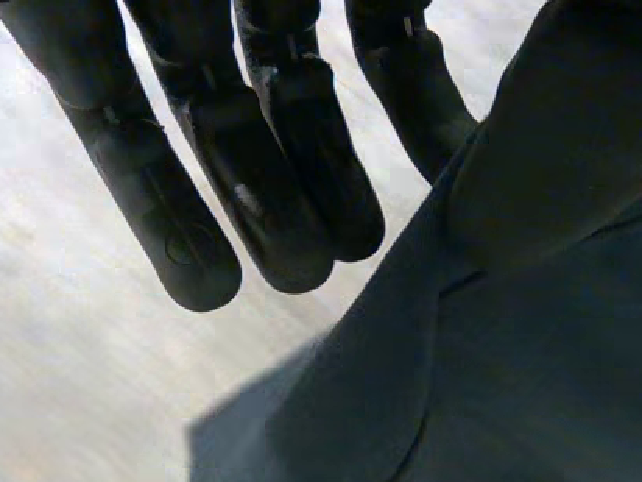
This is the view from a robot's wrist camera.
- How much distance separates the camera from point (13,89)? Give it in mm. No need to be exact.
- 749 mm
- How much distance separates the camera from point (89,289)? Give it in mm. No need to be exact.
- 667 mm
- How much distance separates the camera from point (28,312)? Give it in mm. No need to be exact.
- 654 mm
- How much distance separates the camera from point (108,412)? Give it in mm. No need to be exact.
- 620 mm
